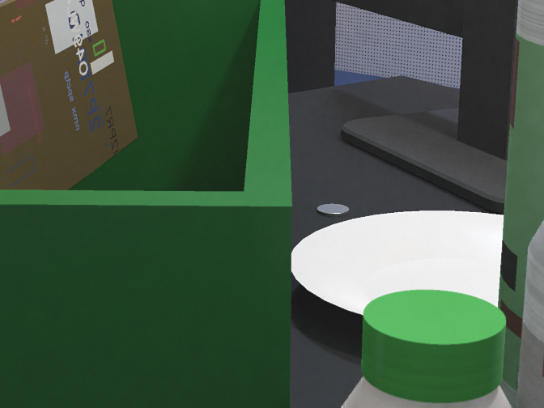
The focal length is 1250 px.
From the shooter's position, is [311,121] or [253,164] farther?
[311,121]

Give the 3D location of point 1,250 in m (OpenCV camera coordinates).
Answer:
(-0.074, 0.013, 0.343)

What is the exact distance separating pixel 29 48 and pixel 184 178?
238mm

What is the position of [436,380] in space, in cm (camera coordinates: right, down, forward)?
(3.3, 3.6, 25.2)

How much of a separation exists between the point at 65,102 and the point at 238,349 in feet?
0.72

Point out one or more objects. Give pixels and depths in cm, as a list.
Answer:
- coin (333, 210): 72.0 cm

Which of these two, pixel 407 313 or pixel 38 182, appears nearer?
pixel 407 313

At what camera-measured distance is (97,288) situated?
0.35 metres

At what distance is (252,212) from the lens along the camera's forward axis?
1.112 feet

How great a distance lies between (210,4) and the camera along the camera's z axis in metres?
0.71

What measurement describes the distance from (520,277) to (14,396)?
16.3cm

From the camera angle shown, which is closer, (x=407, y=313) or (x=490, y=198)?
(x=407, y=313)

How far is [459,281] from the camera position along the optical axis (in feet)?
1.99

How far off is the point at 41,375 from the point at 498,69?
0.50 meters

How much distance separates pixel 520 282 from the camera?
0.40 meters

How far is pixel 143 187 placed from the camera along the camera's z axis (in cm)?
74.1

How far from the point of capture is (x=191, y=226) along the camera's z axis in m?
0.34

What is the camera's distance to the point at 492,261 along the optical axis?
63.4 centimetres
